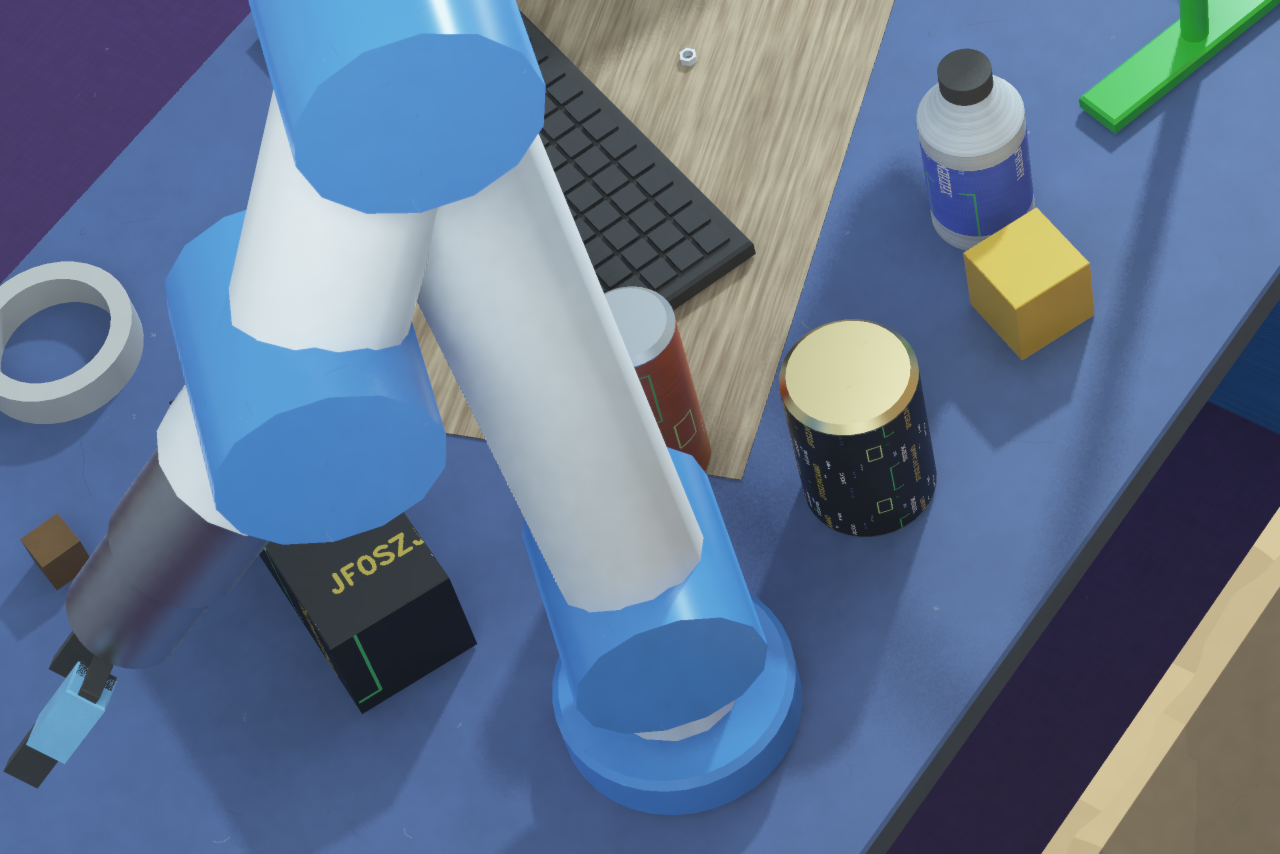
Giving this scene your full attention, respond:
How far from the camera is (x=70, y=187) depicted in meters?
3.071

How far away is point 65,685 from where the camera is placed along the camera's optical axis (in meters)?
1.468

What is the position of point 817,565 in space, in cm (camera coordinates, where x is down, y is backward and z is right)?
(7.6, -174.8, 9.7)

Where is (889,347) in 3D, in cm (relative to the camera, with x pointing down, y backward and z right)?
(-4.2, -168.6, 13.1)

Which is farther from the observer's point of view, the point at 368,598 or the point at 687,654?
the point at 368,598

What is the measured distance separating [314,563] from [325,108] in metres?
0.561

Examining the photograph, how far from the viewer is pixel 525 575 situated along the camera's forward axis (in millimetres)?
1777

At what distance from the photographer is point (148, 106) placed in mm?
3111

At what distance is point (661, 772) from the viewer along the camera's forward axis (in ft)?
5.427

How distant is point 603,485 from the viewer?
1.462 m

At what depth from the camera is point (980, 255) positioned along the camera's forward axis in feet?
5.849

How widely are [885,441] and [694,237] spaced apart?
24.2 cm

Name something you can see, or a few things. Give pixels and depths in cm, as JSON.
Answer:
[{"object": "bottle", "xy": [974, 150], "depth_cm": 177.2}, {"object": "block", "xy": [56, 551], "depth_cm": 180.8}]

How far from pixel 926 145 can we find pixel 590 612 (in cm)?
38.4

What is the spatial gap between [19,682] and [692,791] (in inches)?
15.88

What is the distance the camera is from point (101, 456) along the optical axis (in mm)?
1872

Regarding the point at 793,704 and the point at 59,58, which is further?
the point at 59,58

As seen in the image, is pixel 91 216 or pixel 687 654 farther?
pixel 91 216
